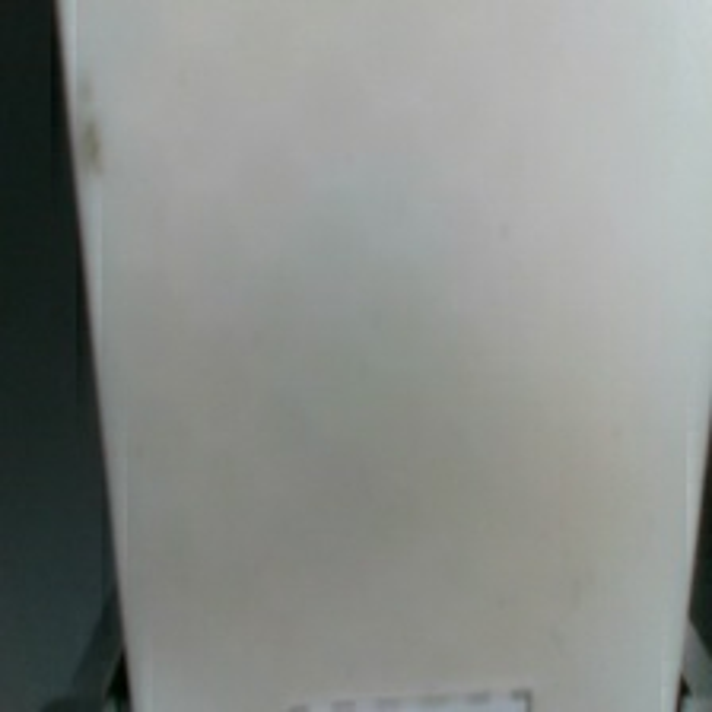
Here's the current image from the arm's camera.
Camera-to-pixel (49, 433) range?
Approximately 0.238 m
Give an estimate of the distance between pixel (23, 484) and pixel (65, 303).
Approximately 0.059 m
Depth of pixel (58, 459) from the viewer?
Approximately 0.240 m
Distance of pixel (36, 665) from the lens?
Approximately 0.261 m
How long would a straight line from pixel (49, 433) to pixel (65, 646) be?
Approximately 0.067 m
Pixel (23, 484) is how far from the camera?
Approximately 0.243 m
